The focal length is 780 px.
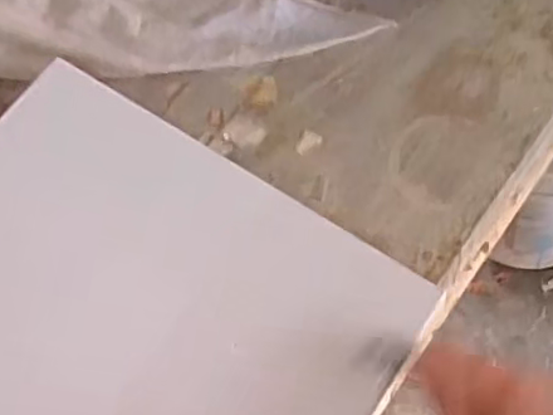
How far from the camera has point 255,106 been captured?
1.965 ft

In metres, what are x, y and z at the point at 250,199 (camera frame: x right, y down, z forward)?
(-0.014, -0.005, 0.517)

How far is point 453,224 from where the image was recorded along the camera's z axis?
530 millimetres

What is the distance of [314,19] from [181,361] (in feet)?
0.937

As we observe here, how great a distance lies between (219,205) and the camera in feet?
1.712

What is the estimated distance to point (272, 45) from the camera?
2.013ft

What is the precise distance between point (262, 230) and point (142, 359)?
0.354ft

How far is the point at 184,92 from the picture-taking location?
2.014 feet

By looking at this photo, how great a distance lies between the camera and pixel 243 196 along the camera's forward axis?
519 millimetres

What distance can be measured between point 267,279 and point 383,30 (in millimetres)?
231

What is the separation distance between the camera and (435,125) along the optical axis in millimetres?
565

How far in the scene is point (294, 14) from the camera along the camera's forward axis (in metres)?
0.620

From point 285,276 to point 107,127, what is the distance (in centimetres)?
17.1

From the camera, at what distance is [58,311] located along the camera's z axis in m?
0.537

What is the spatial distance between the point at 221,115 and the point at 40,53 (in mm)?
144

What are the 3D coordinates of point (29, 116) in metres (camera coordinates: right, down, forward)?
(-0.166, -0.063, 0.574)

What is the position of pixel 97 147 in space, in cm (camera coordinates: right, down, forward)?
(-11.8, -4.1, 55.9)
